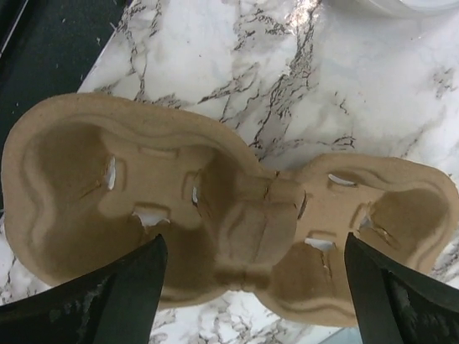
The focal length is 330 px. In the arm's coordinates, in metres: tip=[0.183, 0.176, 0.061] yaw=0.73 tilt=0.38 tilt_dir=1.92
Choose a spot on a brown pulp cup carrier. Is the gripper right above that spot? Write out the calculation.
Brown pulp cup carrier: at (106, 172)
Going straight down, the gripper lands at: (252, 237)
Gap right in the image ≈ -0.072 m
Gap up in the image ≈ 0.020 m
Image right, in the arm's axes = (cos(yaw), sin(yaw)) = (cos(0.73), sin(0.73)) = (0.745, 0.667)
Image up, in the arm's axes = (-sin(yaw), cos(yaw)) = (-0.667, 0.745)
Move = gap right × image right + gap up × image up = -0.072 × (0.745, 0.667) + 0.020 × (-0.667, 0.745) = (-0.067, -0.033) m
Target = tip + move = (0.183, 0.176) + (-0.067, -0.033) = (0.116, 0.143) m
Distance to move = √((-0.067)² + (-0.033)²) = 0.075 m
Lined up (within 0.02 m)? 0.075 ≥ 0.02, so no
